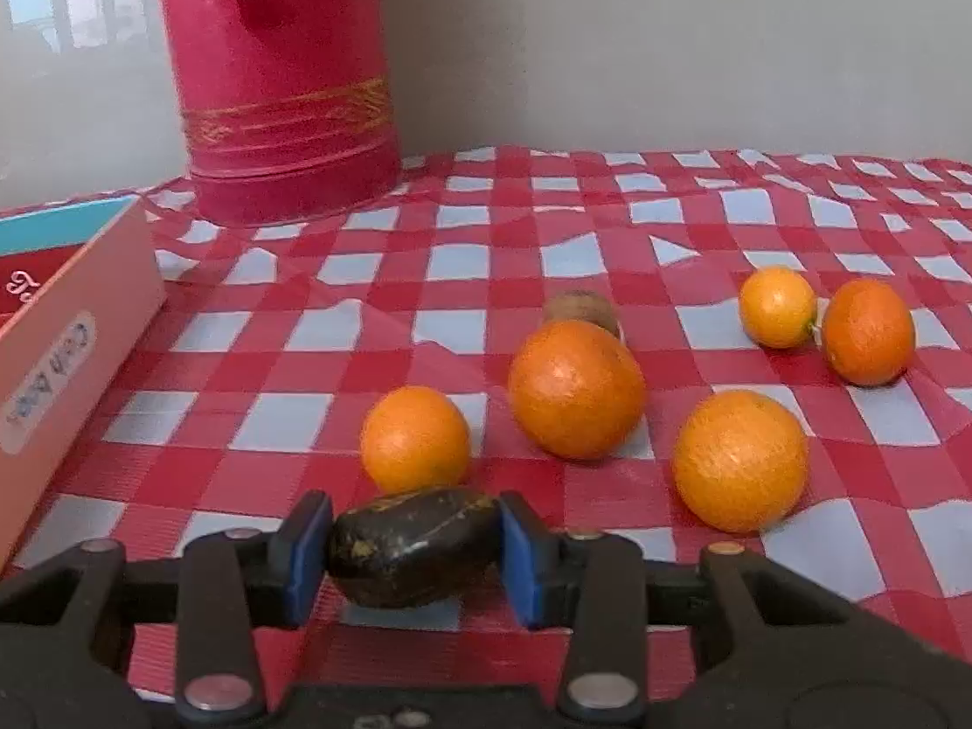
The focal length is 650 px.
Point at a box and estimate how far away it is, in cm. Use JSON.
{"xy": [0, 392], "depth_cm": 17.4}
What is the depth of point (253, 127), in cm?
36.1
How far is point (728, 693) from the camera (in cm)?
5.3
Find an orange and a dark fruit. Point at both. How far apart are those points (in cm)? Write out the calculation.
Orange: at (572, 379), depth ≈ 17.4 cm
Dark fruit: at (413, 550), depth ≈ 11.8 cm
Gap in the image plane ≈ 5.3 cm
Depth gap = 17.4 − 11.8 = 5.6 cm
Straight-line distance = √(gap in the image plane² + depth gap²) = √(5.3² + 5.6²) = 7.7 cm
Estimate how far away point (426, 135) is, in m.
0.497
